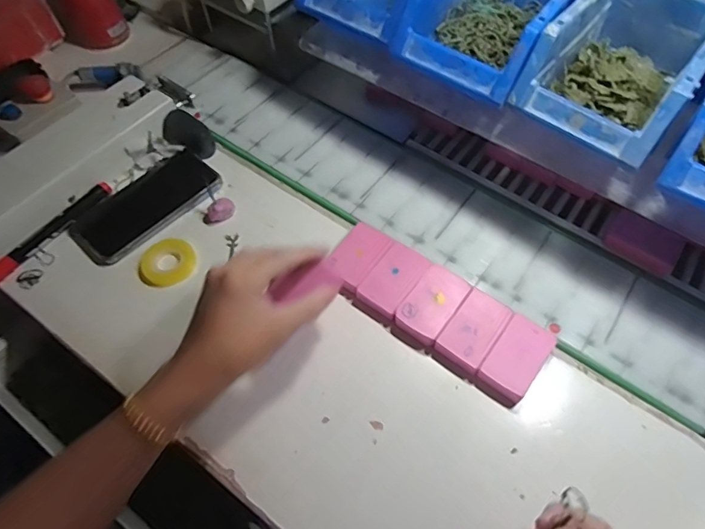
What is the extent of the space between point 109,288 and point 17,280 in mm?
89

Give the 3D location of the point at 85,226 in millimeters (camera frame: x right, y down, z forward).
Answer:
(-282, -40, 525)

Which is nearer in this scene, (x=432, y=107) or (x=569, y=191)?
(x=432, y=107)

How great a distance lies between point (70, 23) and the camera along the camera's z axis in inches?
27.62

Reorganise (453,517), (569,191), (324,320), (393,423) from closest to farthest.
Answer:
1. (453,517)
2. (393,423)
3. (324,320)
4. (569,191)

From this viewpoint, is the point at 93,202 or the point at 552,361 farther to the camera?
the point at 93,202

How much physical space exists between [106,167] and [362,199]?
0.916ft

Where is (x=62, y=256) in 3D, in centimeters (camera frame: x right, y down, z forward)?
(-29.1, -0.8, 50.2)

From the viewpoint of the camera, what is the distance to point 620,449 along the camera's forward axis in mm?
377

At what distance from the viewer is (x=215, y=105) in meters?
0.60

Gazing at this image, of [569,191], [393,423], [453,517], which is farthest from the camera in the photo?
[569,191]

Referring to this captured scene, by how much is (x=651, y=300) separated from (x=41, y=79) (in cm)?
70.3

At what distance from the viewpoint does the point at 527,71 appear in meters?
0.38

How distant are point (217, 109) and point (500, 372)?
0.46m

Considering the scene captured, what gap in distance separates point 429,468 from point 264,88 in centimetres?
48.8

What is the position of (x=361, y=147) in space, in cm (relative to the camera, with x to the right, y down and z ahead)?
(1.2, -13.8, 55.2)

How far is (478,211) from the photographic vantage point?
0.50 metres

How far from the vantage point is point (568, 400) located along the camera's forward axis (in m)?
0.40

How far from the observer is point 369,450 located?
38.9cm

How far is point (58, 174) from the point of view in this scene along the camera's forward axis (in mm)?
501

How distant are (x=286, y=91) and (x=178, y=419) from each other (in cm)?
42.7

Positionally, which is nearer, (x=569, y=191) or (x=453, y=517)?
(x=453, y=517)

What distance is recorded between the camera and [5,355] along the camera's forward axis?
52.1cm
